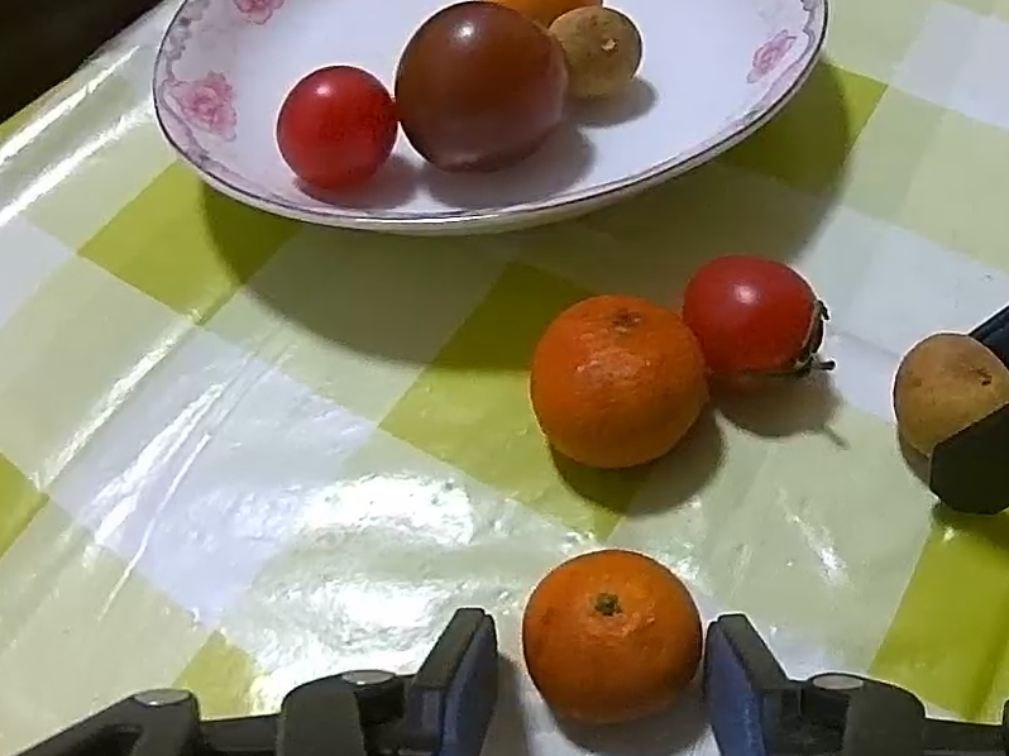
- the orange-red fruit seen at (611, 630) est. width: 2.8 cm
- the red tomato seen at (338, 121) distance to camera: 20.2 cm
- distance from camera to the small tan-brown round fruit seen at (948, 378): 16.9 cm
- point-to-point distance the small tan-brown round fruit seen at (948, 378)–the red tomato seen at (338, 121): 14.3 cm
- the orange-red fruit seen at (611, 630) depth: 13.9 cm
